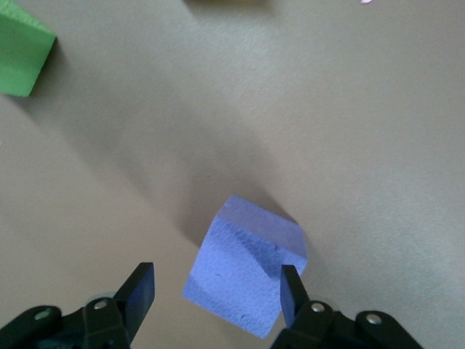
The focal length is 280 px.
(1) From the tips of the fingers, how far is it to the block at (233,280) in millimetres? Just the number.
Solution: 10
